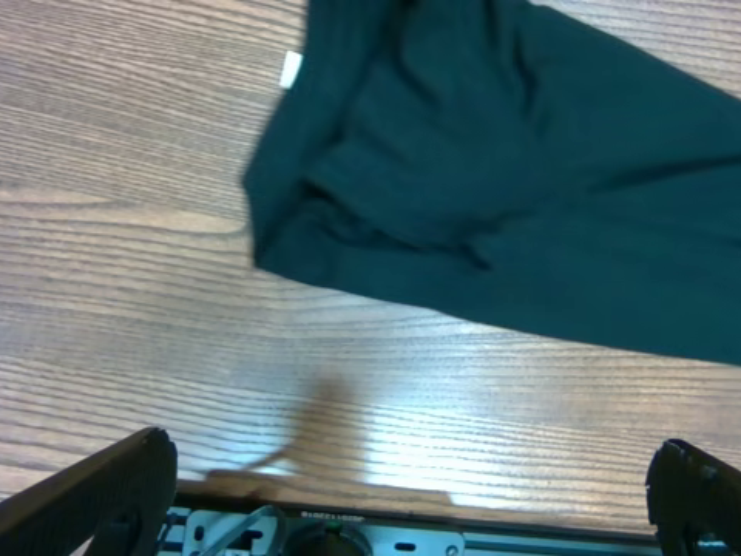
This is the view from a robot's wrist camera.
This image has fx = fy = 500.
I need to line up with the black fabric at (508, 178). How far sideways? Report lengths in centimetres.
Right 7.0 cm.
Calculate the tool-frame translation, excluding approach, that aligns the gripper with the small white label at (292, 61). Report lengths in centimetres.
Left 8.7 cm, then up 5.5 cm.
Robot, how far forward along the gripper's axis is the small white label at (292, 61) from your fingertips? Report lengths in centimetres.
Approx. 31.1 cm.
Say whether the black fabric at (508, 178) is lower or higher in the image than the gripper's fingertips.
Higher.
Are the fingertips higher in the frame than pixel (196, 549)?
Yes.
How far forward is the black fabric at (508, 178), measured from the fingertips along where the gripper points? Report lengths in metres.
Approx. 0.303 m.
